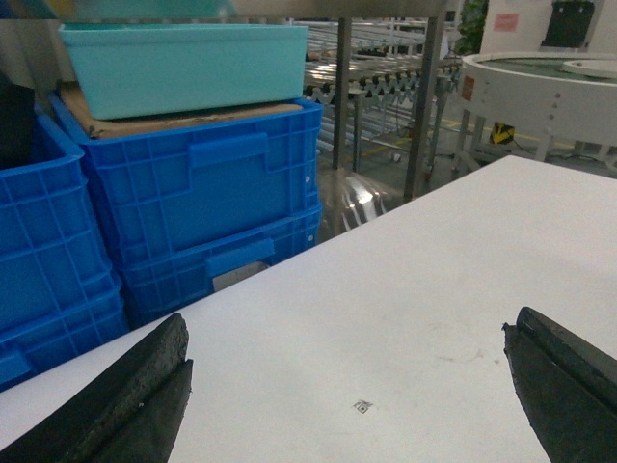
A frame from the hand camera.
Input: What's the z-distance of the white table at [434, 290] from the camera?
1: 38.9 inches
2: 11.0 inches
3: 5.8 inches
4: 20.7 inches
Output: 4
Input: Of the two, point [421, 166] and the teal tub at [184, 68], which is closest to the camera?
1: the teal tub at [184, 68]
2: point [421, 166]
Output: 1
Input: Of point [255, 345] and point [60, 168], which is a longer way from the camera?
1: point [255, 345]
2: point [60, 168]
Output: 1
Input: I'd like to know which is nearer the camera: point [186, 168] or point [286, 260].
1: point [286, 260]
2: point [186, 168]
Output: 2
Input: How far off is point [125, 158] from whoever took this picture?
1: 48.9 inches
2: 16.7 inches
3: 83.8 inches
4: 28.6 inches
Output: 2
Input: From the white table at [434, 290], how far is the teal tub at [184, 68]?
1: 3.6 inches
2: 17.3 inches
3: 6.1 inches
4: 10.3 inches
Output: 2
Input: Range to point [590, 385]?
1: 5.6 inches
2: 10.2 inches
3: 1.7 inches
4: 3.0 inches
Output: 4
